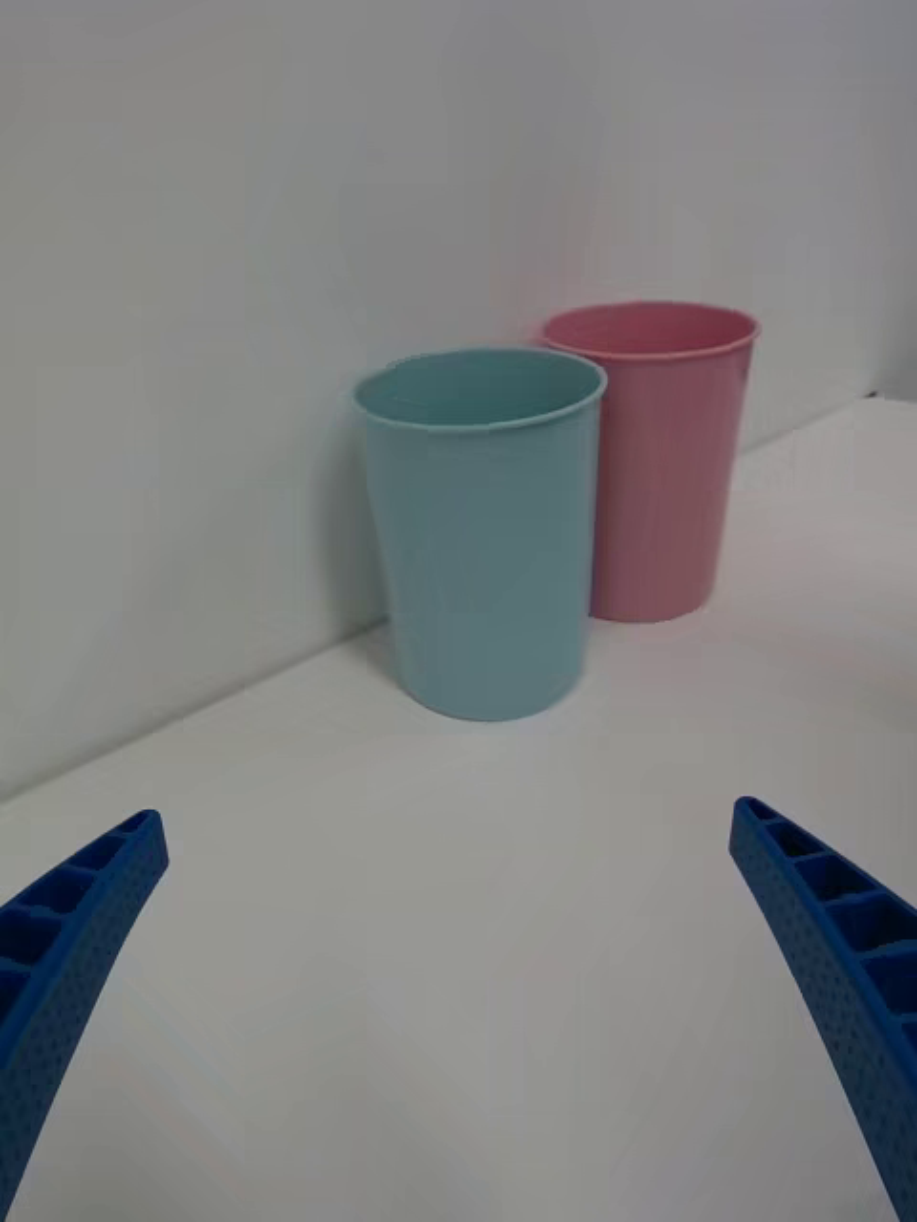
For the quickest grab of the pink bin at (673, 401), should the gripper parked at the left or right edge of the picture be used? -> Right
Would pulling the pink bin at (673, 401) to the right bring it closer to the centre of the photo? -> No
